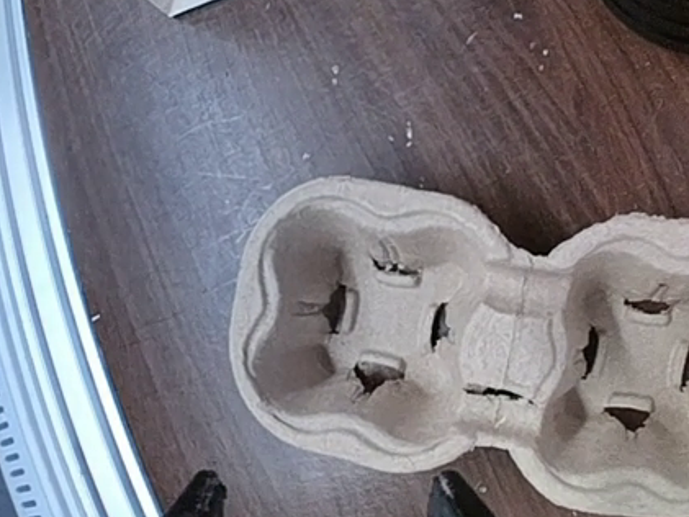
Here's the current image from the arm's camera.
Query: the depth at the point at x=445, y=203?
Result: Approximately 19.4 centimeters.
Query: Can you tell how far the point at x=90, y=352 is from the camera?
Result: The camera is 29.4 centimeters from the point at x=90, y=352.
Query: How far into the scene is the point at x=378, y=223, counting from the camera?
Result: The camera is 20.4 centimeters from the point at x=378, y=223.
